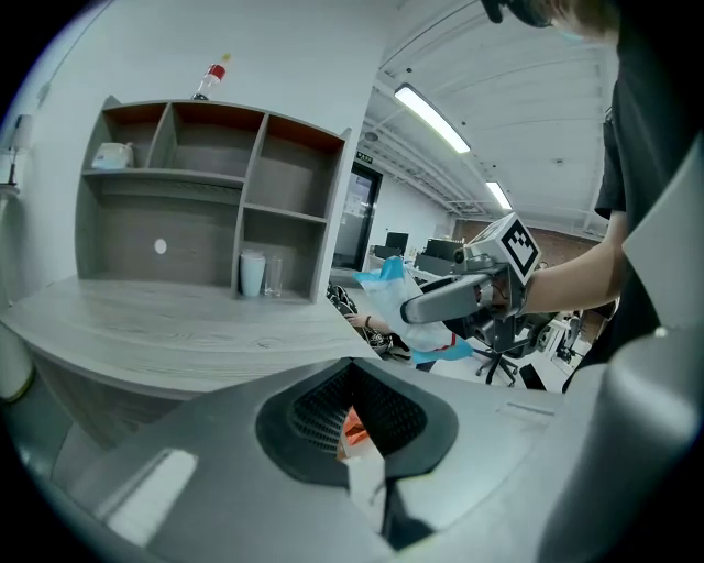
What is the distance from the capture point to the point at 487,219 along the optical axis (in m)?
4.02

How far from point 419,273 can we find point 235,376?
8.556ft

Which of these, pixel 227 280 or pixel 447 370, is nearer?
pixel 227 280

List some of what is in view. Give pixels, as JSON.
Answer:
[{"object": "bottle", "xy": [211, 80]}]

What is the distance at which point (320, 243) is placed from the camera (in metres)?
0.54

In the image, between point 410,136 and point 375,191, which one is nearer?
point 410,136

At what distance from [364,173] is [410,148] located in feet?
4.16

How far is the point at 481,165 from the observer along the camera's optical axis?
7.341ft

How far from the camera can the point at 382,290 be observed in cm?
16.9

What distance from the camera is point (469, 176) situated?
268.2 cm

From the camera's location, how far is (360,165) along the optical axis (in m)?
3.21

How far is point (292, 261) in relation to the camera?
1.979 ft

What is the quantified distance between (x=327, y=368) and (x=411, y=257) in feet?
10.17

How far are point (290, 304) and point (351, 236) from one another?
3295 millimetres

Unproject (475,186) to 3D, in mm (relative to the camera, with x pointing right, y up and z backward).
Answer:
(2790, 2069, -2937)

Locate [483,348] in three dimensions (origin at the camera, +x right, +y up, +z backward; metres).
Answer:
(1.833, -0.973, -1.852)

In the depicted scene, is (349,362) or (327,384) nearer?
(327,384)

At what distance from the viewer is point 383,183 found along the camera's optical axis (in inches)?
139.47
